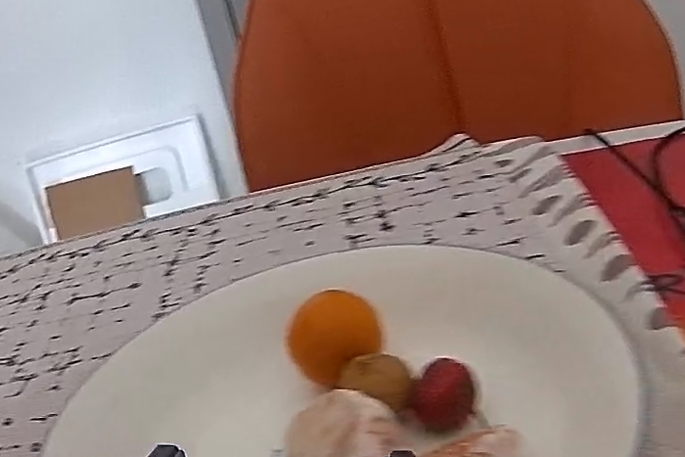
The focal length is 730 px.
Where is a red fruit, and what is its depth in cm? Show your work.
Pixel: (446, 387)
Opposite edges: (437, 431), (451, 359)
Size in pixels = √((451 - 437)² + (431 - 359)²) = 73 px
Actual size ≈ 2.5 cm
Depth = focal length · actual size / size in pixels = 730 · 2.5 / 73 = 25.0 cm
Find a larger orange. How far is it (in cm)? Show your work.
Pixel: (333, 329)
Opposite edges: (296, 363), (370, 303)
Size in pixels = √((370 - 296)² + (363 - 303)²) = 95 px
Actual size ≈ 3.7 cm
Depth = focal length · actual size / size in pixels = 730 · 3.7 / 95 = 28.4 cm
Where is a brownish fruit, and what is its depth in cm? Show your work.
Pixel: (382, 378)
Opposite edges: (347, 363), (411, 390)
Size in pixels = √((411 - 347)² + (390 - 363)²) = 69 px
Actual size ≈ 2.5 cm
Depth = focal length · actual size / size in pixels = 730 · 2.5 / 69 = 26.4 cm
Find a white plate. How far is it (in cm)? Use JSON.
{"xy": [207, 383], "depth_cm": 29.9}
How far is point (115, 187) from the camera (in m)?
1.75
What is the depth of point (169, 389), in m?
0.29
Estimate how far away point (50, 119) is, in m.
1.73
